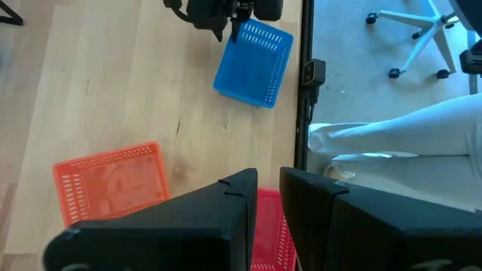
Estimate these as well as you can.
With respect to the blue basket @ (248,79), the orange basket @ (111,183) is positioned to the left in the frame.
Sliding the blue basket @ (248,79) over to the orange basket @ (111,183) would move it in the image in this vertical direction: down.
